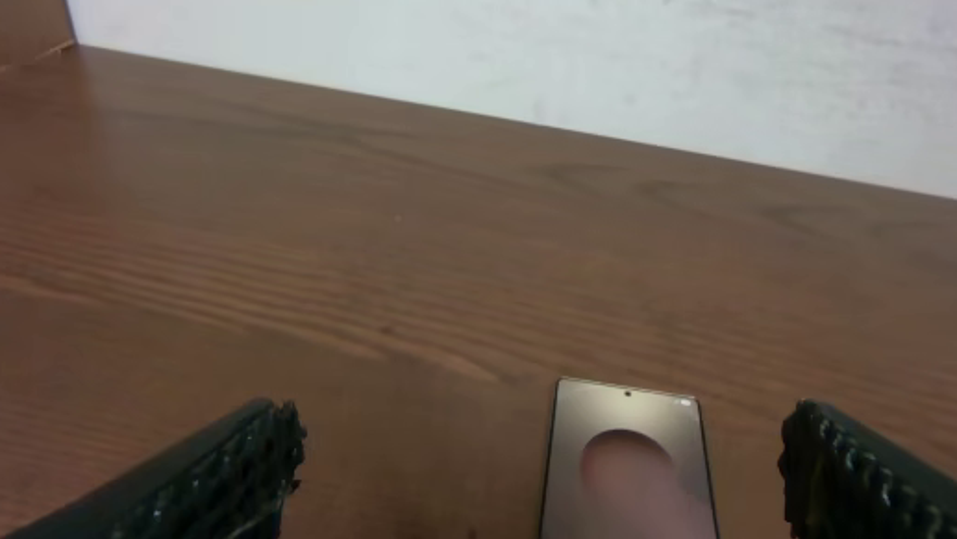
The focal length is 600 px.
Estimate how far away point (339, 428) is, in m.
0.28
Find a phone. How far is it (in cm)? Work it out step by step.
Position in the image: (626, 488)
Edges: (546, 465), (708, 465)
Apparent span = 708 - 546 = 162 px
Real span ≈ 7.8 cm
Depth = focal length × real span / apparent span = 600 × 7.8 / 162 = 28.9 cm
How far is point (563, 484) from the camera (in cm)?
27.4
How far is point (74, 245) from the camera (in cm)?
36.2
